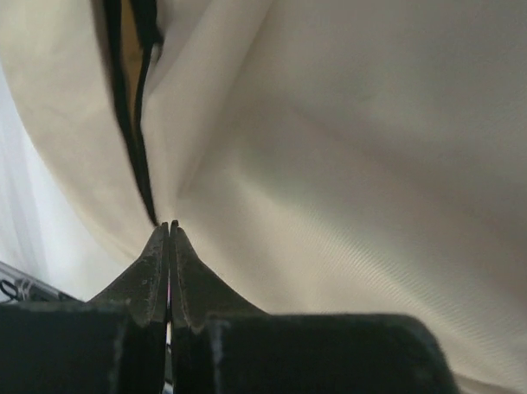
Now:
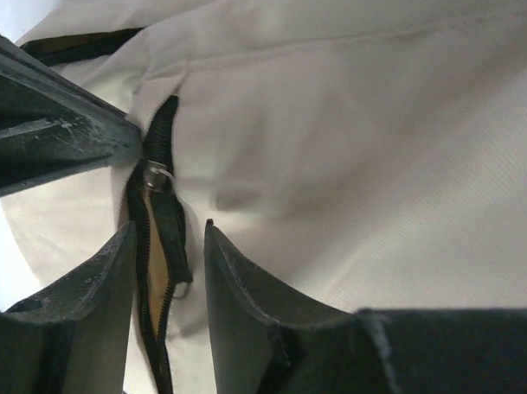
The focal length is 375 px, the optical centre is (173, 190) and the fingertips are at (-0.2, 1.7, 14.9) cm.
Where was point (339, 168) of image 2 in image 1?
out of view
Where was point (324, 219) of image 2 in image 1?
out of view
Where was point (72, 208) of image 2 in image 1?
[64, 60]
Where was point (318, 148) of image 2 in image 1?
out of view
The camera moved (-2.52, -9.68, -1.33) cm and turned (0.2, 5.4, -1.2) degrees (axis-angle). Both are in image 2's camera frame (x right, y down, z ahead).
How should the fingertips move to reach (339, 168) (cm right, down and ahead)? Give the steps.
Same point in image 1: out of view, so can't triangulate
Depth ≈ 13.9 cm
Right of the camera = (x − centre x) × depth ÷ focal length = (339 − 173) × 13.9 ÷ 375 = 6.2 cm
Down from the camera = (y − centre y) × depth ÷ focal length = (168 − 190) × 13.9 ÷ 375 = -0.8 cm
Offset = (right, down, depth) − fingertips = (6.2, -0.8, 13.9) − (-0.2, 1.7, 14.9) = (6.4, -2.5, -1.0) cm
Between the fingers? no
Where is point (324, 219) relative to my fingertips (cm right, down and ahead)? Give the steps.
Same point in image 1: out of view, so can't triangulate
Depth ≈ 14.3 cm
Right of the camera = (x − centre x) × depth ÷ focal length = (324 − 173) × 14.3 ÷ 375 = 5.8 cm
Down from the camera = (y − centre y) × depth ÷ focal length = (219 − 190) × 14.3 ÷ 375 = 1.1 cm
Offset = (right, down, depth) − fingertips = (5.8, 1.1, 14.3) − (-0.2, 1.7, 14.9) = (6.0, -0.6, -0.6) cm
Between the fingers? no
